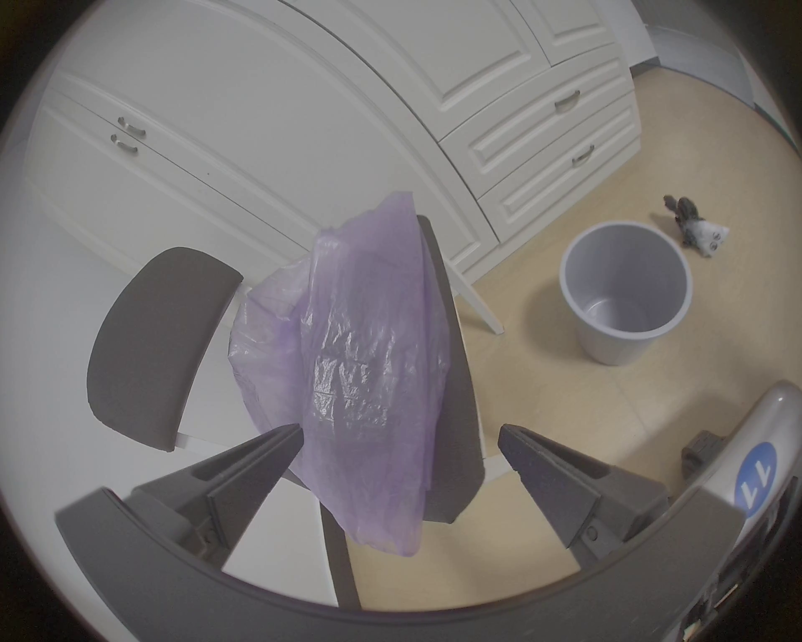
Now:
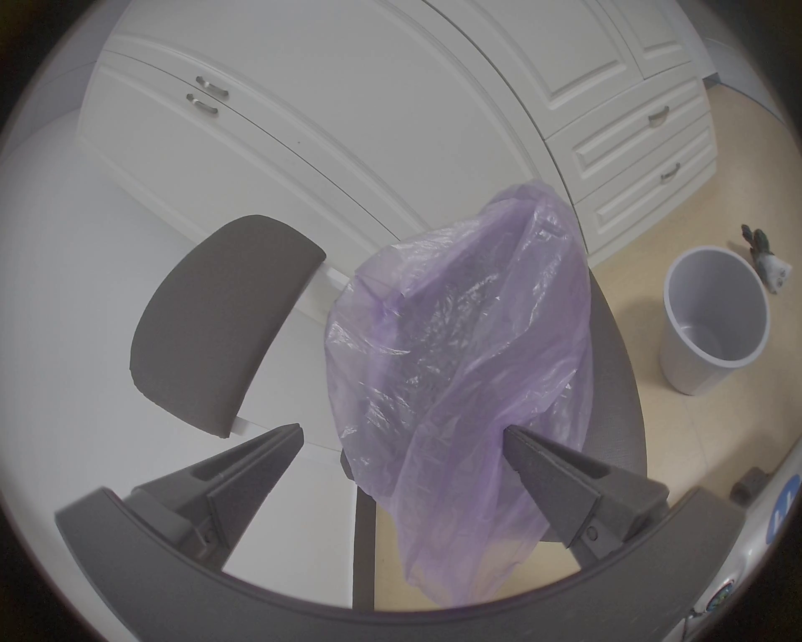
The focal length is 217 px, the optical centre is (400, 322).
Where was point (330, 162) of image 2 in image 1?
[238, 189]
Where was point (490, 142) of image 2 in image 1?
[383, 152]
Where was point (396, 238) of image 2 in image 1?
[308, 251]
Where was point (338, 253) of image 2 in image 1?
[258, 271]
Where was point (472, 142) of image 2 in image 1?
[365, 154]
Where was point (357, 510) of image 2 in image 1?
[322, 512]
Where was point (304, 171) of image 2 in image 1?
[216, 199]
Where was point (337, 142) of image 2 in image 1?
[241, 170]
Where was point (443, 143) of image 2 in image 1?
[338, 159]
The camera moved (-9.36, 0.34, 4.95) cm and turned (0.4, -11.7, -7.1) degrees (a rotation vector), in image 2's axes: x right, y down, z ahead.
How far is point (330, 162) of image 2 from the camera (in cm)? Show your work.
Match in image 1: (238, 189)
Lens distortion: too large to triangulate
Estimated depth ≈ 37.3 cm
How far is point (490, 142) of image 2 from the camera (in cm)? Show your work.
Match in image 1: (383, 152)
Lens distortion: too large to triangulate
Estimated depth ≈ 33.8 cm
